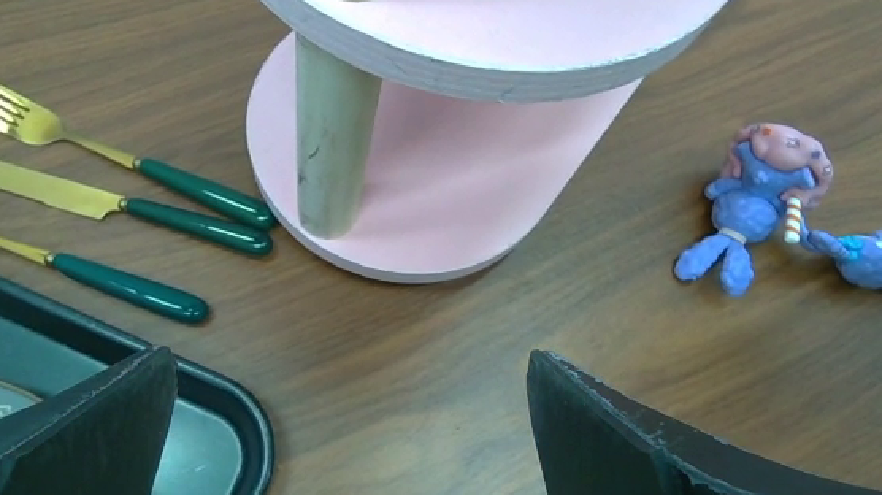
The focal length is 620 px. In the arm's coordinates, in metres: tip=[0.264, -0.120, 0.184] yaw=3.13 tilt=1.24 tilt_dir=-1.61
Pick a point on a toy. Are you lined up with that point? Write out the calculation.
Toy: pixel (774, 167)
Spot straight below the gripper: (336, 442)
Gap right in the picture ≈ 0.233 m
Gap up in the picture ≈ 0.142 m
Picture right, in the arm's axes = (cos(yaw), sin(yaw)) = (cos(3.13), sin(3.13)) = (-1.000, 0.012)
Picture up, in the arm's axes = (-sin(yaw), cos(yaw)) = (-0.012, -1.000)
Move = gap right · picture right + gap up · picture up = 0.233 · (-1.000, 0.012) + 0.142 · (-0.012, -1.000) = (-0.235, -0.139) m
New position = tip + move = (0.264, -0.120) + (-0.235, -0.139) = (0.029, -0.259) m
Distance to move = √((-0.235)² + (-0.139)²) = 0.273 m
Lined up (within 0.02 m)? 0.273 ≥ 0.02, so no
